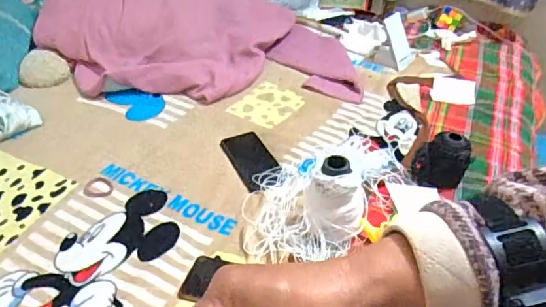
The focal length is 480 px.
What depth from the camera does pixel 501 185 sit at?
32.8 cm

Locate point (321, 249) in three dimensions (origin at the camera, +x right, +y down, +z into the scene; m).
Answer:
(0.071, 0.143, 0.720)

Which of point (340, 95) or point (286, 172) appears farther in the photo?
point (340, 95)

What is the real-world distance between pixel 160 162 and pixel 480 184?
577 millimetres

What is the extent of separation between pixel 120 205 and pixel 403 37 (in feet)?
2.765

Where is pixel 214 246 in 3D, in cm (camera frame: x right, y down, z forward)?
(-9.1, 14.4, 74.4)

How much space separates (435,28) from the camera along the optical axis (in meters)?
1.371

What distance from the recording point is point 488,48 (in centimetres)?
129.8

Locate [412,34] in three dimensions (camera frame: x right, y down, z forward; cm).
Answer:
(39.2, -33.4, 138.3)

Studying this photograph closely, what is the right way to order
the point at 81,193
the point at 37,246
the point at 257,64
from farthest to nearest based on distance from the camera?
1. the point at 257,64
2. the point at 81,193
3. the point at 37,246

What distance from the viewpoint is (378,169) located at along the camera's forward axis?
0.890 meters

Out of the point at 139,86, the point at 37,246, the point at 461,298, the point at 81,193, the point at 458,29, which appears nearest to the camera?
the point at 461,298

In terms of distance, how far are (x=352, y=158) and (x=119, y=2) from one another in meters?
0.699

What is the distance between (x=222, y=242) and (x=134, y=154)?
273 millimetres

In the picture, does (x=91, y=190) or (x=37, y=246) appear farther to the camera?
(x=91, y=190)

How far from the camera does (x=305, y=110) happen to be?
3.407ft

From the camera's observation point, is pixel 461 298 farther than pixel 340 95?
No

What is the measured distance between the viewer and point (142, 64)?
1.057m

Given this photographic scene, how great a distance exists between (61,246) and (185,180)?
23.4 cm

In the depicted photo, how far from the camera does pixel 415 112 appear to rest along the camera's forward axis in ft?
3.471

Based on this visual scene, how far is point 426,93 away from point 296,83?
293 millimetres

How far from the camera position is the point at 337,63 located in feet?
3.920

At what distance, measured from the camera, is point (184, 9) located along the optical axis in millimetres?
1219
